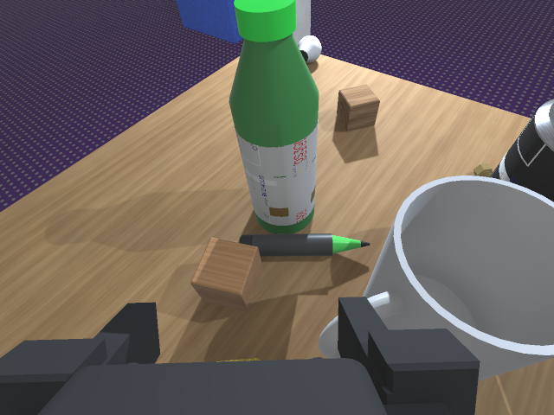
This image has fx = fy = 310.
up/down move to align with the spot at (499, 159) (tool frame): Up by 5.7 cm.
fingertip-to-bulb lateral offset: Right by 6.1 cm.
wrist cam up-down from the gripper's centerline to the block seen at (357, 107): Up by 11.0 cm.
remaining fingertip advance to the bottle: 7.7 cm.
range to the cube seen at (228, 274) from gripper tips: 10.4 cm.
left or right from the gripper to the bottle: Right.
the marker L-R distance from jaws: Right by 3.1 cm.
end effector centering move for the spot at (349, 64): Right by 11.7 cm; up by 18.7 cm.
